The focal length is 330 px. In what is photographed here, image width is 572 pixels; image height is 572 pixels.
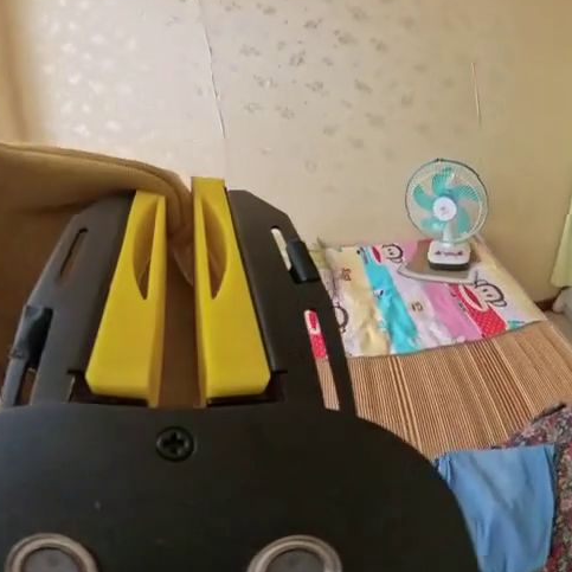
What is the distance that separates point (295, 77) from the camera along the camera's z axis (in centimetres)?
133.9

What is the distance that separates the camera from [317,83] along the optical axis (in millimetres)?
1352

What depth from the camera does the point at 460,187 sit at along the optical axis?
1.292 metres

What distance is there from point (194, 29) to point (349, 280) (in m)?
1.376

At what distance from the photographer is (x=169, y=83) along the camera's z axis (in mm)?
1332

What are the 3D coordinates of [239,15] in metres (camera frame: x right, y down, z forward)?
(-0.129, -1.209, 1.181)

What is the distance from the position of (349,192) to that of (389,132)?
1.122 feet

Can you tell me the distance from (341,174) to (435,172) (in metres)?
0.447

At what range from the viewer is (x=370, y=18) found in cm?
119.3

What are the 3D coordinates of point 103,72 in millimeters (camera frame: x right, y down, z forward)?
(-900, -1084, 1276)

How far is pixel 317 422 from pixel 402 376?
1.079 m

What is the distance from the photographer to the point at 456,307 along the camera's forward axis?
50.09 inches

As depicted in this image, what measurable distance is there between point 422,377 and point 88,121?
1904 millimetres

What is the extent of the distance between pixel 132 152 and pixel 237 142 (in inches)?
22.34

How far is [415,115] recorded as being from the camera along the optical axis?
1.413 metres

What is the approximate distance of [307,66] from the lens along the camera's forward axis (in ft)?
4.309

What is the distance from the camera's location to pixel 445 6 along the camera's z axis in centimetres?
114.0

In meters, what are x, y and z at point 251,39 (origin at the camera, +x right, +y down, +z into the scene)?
(-0.088, -1.102, 1.244)
